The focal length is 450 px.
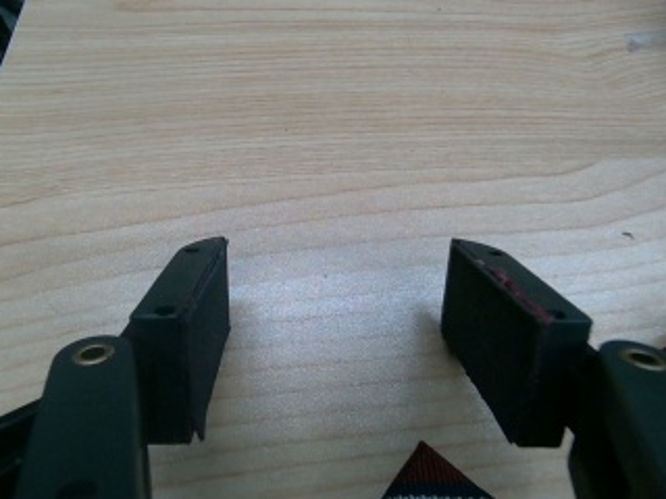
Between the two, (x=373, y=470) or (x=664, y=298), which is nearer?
(x=373, y=470)

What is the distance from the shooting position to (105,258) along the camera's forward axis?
11.1 cm

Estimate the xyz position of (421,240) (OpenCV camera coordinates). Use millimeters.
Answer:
(23, -2, 122)

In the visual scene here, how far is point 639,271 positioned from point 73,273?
145 mm

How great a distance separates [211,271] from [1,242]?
0.239 ft

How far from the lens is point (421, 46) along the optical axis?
0.164m

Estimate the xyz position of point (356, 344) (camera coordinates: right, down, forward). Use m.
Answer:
(0.005, 0.022, 0.107)

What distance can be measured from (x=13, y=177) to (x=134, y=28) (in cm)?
7.3

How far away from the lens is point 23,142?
0.128 metres

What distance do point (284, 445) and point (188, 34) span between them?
142 mm

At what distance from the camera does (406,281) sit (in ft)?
0.380

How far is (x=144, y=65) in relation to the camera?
14.9 centimetres

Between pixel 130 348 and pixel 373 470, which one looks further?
pixel 373 470

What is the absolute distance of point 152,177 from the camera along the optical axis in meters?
0.125

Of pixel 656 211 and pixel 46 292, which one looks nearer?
pixel 46 292

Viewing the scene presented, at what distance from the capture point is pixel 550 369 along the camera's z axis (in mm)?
69

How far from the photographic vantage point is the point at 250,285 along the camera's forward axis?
11.1 centimetres
